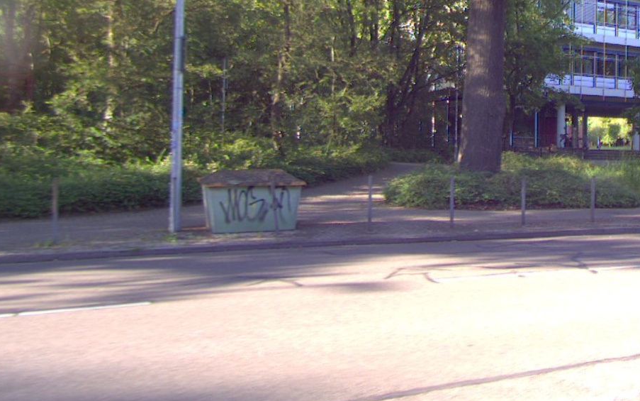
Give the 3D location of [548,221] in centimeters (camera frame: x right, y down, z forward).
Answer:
(422, 41, 1252)

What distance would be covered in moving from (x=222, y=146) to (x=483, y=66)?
6997mm

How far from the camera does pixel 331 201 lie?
50.0 ft

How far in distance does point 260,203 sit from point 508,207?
5.52m

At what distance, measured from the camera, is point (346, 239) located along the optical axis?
1111 cm

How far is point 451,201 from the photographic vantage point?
49.9 ft

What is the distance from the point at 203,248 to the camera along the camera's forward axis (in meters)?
10.3

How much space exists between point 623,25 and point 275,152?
47.7 meters

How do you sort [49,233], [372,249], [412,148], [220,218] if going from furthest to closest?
[412,148] > [220,218] > [49,233] > [372,249]

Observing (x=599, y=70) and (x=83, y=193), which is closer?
(x=83, y=193)

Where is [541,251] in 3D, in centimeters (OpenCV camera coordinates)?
(303, 69, 931)

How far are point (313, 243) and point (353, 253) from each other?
1378 millimetres

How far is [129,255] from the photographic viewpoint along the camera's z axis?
9.62 meters

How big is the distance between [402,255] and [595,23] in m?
52.4

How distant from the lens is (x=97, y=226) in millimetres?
12193

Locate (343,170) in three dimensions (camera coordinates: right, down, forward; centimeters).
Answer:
(68, -78, 1959)

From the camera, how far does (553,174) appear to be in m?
15.8

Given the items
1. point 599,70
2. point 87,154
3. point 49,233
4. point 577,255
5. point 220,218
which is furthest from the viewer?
point 599,70

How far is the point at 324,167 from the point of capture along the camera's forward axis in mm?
18974

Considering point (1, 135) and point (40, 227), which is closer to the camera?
point (40, 227)

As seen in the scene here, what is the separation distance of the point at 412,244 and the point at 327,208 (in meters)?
4.20

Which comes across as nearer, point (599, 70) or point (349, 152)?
point (349, 152)

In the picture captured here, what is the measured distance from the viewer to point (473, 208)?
14.5 m
